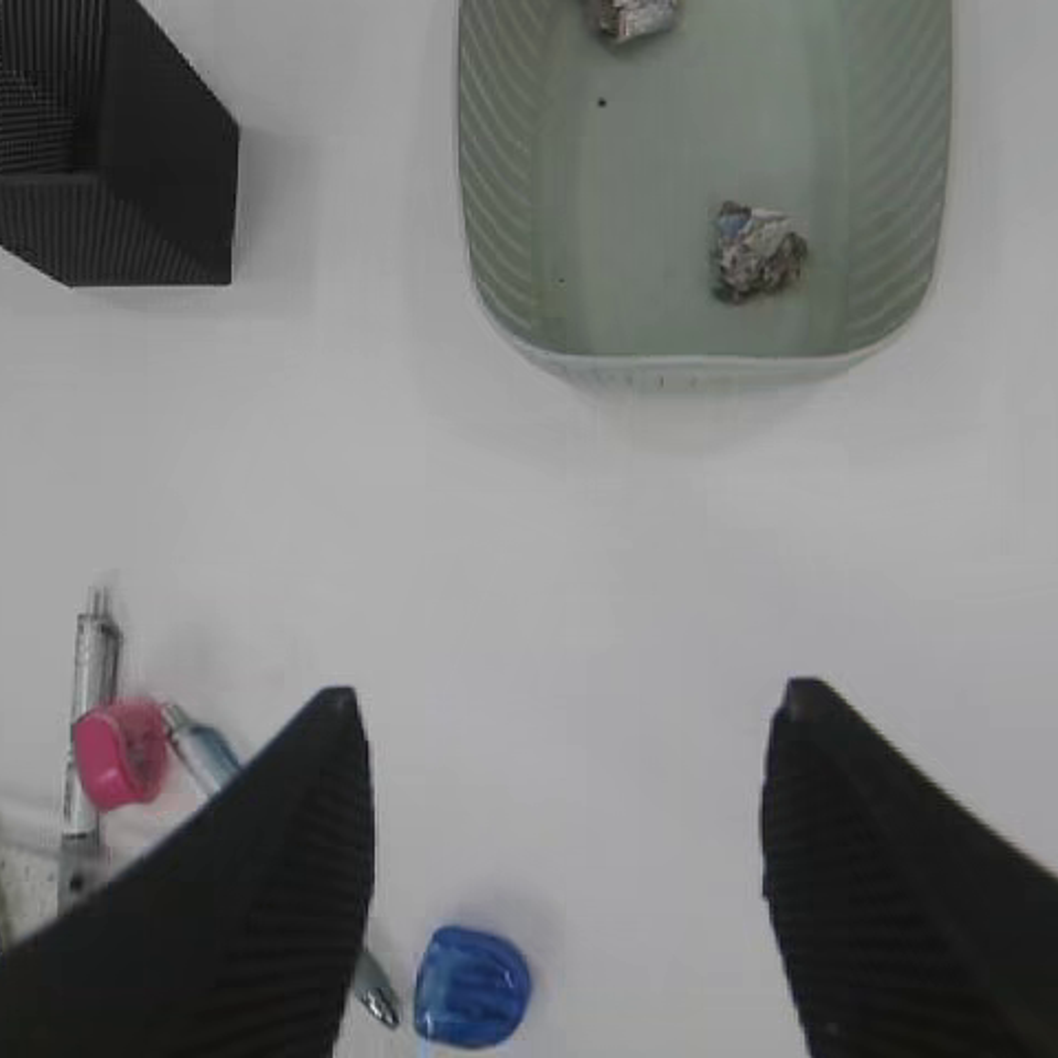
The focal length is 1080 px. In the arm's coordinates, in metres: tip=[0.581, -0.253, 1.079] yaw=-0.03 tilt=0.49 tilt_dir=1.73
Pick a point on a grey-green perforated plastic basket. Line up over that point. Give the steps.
Grey-green perforated plastic basket: at (803, 109)
Spot straight below the gripper: (627, 595)
Offset right in the image: about 0.072 m
Offset up in the image: about 0.192 m
Image right, in the arm's axes = (cos(yaw), sin(yaw)) = (cos(-0.03), sin(-0.03)) = (1.000, -0.030)
Image up, in the arm's axes = (-sin(yaw), cos(yaw)) = (0.030, 1.000)
Move = offset right * image right + offset up * image up = 0.072 * (1.000, -0.030) + 0.192 * (0.030, 1.000) = (0.078, 0.190) m
Target = tip + move = (0.581, -0.253) + (0.078, 0.190) = (0.659, -0.063) m
Length of the move = sqrt(0.078^2 + 0.190^2) = 0.205 m
Lined up already (within 0.02 m)? 0.205 >= 0.02, so no
